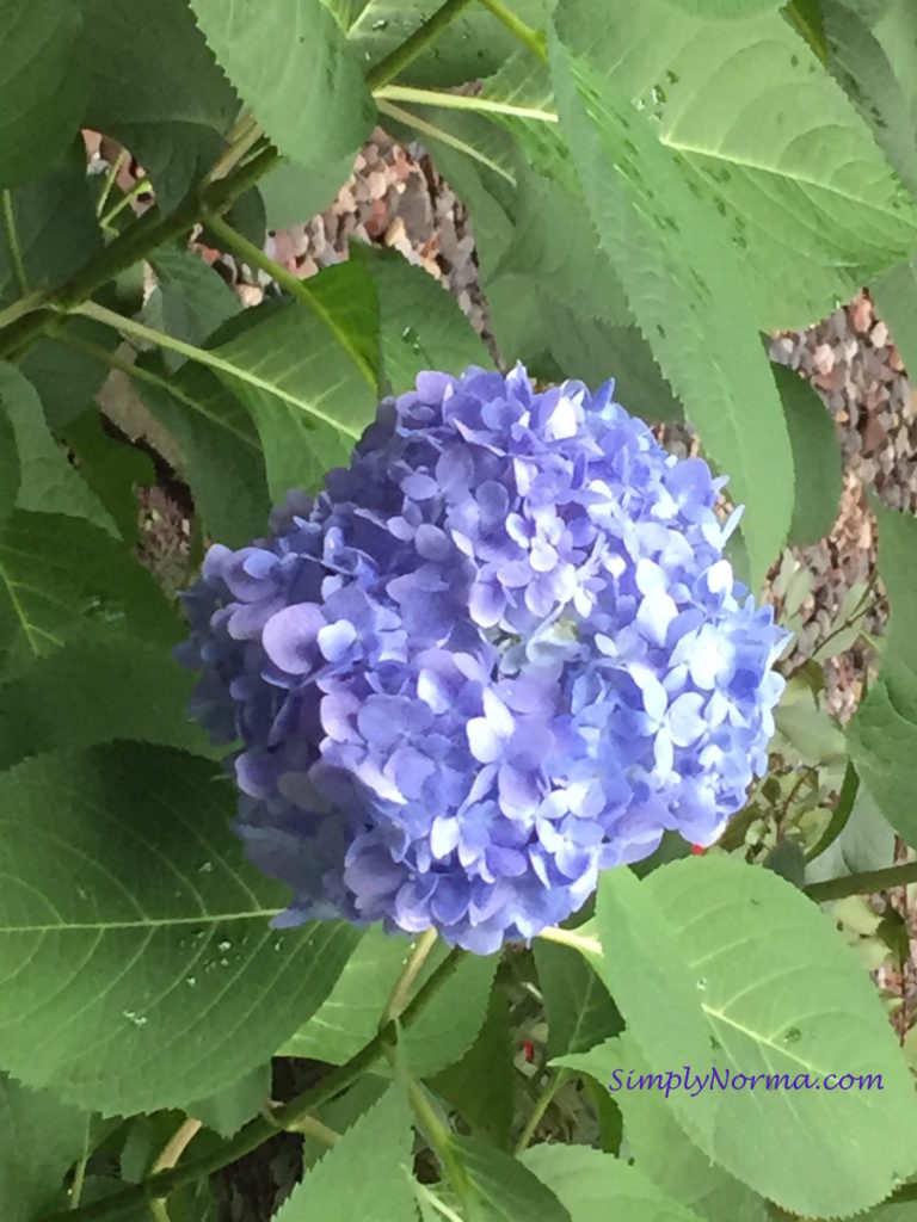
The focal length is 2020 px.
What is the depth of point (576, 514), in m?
0.556
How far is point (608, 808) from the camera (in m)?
0.550
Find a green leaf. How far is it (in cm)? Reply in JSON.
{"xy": [683, 298], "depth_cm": 50.7}
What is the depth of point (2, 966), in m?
0.589
